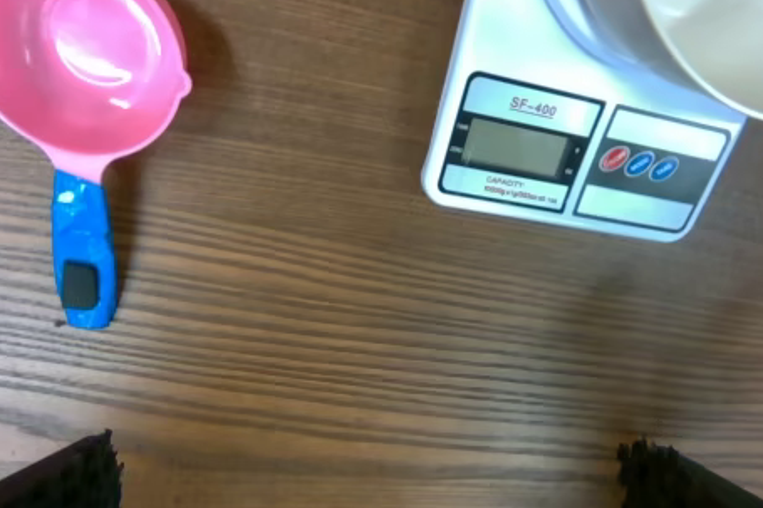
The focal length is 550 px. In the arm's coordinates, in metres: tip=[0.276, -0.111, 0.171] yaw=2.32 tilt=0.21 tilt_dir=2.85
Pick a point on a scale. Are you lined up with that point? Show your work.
Scale: pixel (581, 145)
Spot straight below the gripper: (312, 218)
Gap right in the picture ≈ 0.126 m
Gap up in the picture ≈ 0.036 m
Picture right, in the arm's axes = (cos(yaw), sin(yaw)) = (cos(2.32), sin(2.32)) = (-0.681, 0.732)
Picture up, in the arm's axes = (-sin(yaw), cos(yaw)) = (-0.732, -0.681)
Move = gap right × picture right + gap up × picture up = 0.126 × (-0.681, 0.732) + 0.036 × (-0.732, -0.681) = (-0.112, 0.068) m
Goal = tip + move = (0.276, -0.111) + (-0.112, 0.068) = (0.164, -0.043) m
Distance to move = √((-0.112)² + 0.068²) = 0.131 m
Lined up (within 0.02 m)? 0.131 ≥ 0.02, so no
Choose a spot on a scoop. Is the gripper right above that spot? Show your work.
Scoop: pixel (67, 42)
Spot straight below the gripper: (312, 218)
Gap right in the picture ≈ -0.094 m
Gap up in the picture ≈ 0.078 m
Picture right, in the arm's axes = (cos(yaw), sin(yaw)) = (cos(2.32), sin(2.32)) = (-0.681, 0.732)
Picture up, in the arm's axes = (-sin(yaw), cos(yaw)) = (-0.732, -0.681)
Move = gap right × picture right + gap up × picture up = -0.094 × (-0.681, 0.732) + 0.078 × (-0.732, -0.681) = (0.007, -0.122) m
Goal = tip + move = (0.276, -0.111) + (0.007, -0.122) = (0.283, -0.233) m
Distance to move = √(0.007² + (-0.122)²) = 0.122 m
Lined up (within 0.02 m)? 0.122 ≥ 0.02, so no
